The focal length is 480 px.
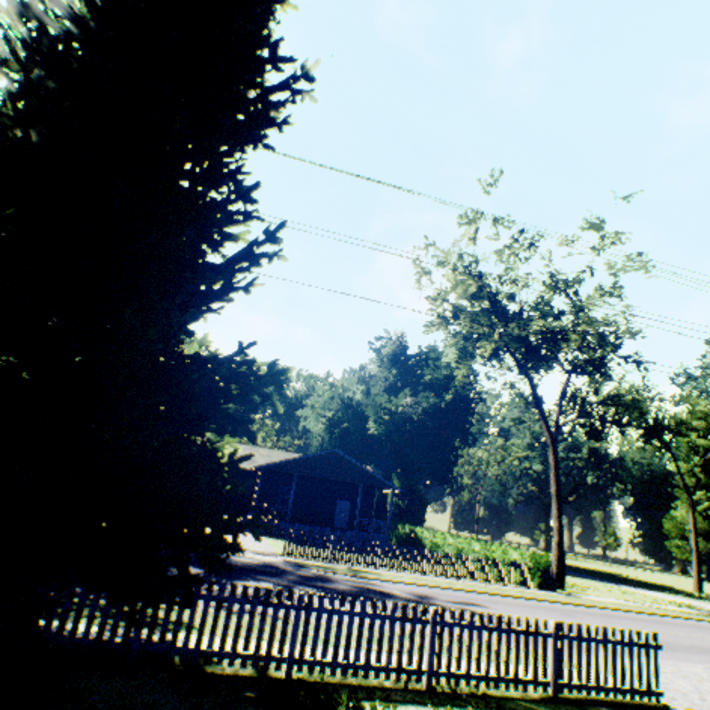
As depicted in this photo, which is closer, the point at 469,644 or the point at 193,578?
the point at 193,578

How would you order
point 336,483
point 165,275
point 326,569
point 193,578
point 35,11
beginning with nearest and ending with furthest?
point 193,578, point 165,275, point 35,11, point 326,569, point 336,483

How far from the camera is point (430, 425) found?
2032 inches

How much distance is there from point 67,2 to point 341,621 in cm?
1111

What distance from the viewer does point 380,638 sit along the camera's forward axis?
8.64 m

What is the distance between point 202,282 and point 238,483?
333cm

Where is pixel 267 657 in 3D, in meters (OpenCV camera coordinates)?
(-1.46, 5.05, 8.08)

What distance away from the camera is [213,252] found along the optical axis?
1005 cm

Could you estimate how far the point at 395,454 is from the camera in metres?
54.9

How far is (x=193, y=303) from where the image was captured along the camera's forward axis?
7.84 m

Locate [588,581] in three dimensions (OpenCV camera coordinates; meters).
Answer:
(18.07, 17.52, 37.75)

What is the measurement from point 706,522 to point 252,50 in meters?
83.2

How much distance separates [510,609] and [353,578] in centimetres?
623

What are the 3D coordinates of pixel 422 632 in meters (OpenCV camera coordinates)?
(1.23, 5.04, 8.84)

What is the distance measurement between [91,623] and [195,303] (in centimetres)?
531

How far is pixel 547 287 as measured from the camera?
95.2ft

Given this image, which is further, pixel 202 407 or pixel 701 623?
pixel 701 623

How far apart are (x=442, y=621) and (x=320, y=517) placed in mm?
32367

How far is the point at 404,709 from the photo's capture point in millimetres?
7515

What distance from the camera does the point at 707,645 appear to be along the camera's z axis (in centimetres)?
1710

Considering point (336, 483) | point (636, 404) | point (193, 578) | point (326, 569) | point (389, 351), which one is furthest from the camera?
point (389, 351)

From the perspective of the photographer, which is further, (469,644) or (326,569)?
(326,569)

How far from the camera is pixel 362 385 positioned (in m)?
62.4
